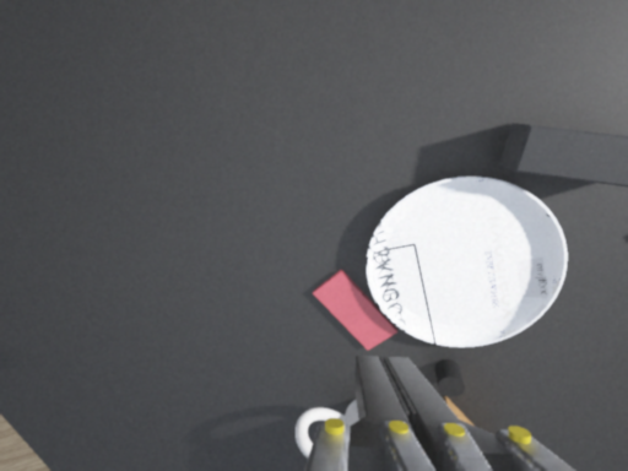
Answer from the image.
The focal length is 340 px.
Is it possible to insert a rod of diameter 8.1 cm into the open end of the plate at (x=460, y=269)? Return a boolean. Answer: True
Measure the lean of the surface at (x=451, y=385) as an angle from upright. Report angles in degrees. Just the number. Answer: 90
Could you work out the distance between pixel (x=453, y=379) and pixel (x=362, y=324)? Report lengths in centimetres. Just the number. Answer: 8.0
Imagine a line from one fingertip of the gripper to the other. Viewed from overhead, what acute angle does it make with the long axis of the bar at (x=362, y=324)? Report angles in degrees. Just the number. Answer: 45
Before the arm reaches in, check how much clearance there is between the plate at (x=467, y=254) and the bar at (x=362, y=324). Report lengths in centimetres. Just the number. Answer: 0.8
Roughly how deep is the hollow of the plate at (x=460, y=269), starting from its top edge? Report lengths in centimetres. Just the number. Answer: 1.0
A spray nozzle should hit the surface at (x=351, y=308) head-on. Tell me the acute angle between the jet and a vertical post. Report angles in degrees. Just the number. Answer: 0
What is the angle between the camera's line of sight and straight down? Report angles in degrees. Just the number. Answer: 23
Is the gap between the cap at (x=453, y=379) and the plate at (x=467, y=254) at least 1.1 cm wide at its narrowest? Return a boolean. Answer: True
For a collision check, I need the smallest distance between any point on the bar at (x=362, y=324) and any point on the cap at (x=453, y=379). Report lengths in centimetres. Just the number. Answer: 4.5
